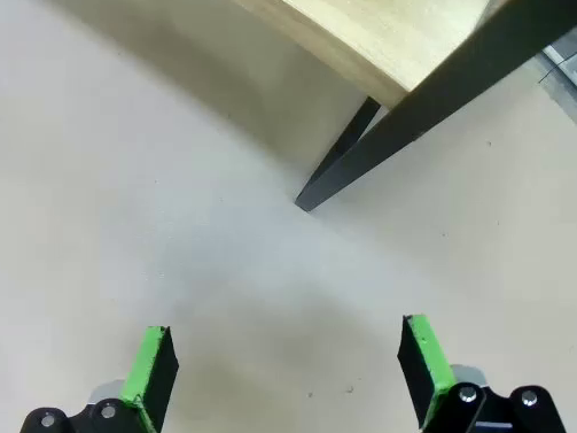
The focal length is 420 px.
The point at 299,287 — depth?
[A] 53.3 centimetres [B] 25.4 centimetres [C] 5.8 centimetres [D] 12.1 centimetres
B
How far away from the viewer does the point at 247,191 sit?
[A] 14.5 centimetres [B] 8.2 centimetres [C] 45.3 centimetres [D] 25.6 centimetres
D
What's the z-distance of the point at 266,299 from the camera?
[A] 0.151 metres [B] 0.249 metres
B
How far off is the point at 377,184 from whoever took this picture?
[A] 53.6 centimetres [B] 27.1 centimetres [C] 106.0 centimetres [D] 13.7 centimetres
B
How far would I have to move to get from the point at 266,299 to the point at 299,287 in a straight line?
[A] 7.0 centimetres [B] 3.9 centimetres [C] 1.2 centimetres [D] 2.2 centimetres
D
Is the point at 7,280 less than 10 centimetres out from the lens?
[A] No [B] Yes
A
